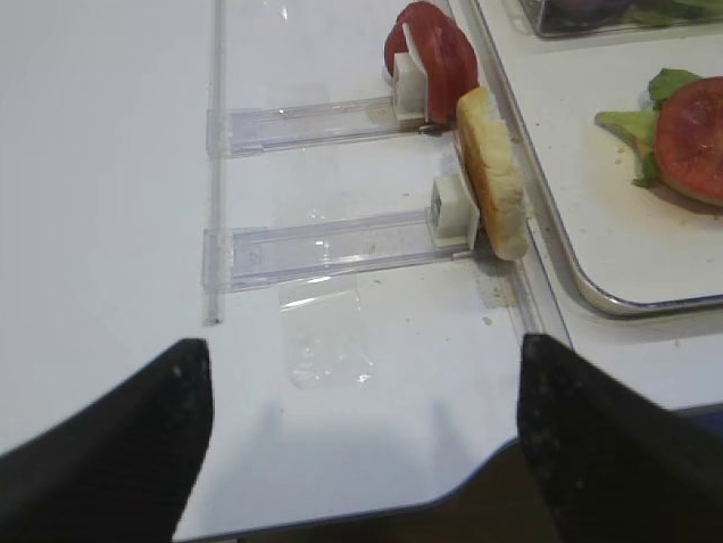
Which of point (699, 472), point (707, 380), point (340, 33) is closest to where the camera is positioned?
point (699, 472)

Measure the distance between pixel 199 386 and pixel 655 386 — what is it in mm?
248

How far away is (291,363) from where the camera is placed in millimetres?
293

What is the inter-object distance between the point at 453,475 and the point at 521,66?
28.7cm

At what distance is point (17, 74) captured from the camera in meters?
0.417

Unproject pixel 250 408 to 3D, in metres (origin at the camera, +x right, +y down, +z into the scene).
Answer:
(-0.055, 0.068, 0.282)

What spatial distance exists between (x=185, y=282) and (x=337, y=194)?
4.15 inches

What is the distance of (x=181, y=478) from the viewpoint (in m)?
0.105

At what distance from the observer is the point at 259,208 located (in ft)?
1.130

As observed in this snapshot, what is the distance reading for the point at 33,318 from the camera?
12.26 inches

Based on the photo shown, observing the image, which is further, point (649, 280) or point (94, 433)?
point (649, 280)

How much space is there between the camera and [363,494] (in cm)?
26.0

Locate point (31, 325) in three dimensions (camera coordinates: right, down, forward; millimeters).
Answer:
(-181, 29, 309)

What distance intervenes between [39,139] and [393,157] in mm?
243

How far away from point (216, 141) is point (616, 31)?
306mm

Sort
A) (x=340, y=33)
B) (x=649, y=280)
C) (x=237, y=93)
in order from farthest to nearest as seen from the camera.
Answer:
(x=340, y=33)
(x=237, y=93)
(x=649, y=280)

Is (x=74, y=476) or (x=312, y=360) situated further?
(x=312, y=360)

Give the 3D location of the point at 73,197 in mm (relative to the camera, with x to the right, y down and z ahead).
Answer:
(-183, -47, 354)

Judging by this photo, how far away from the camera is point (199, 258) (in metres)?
0.327

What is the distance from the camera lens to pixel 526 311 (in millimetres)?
304

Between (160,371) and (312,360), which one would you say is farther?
(312,360)

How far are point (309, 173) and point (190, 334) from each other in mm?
126

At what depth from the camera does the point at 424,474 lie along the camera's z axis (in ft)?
0.866
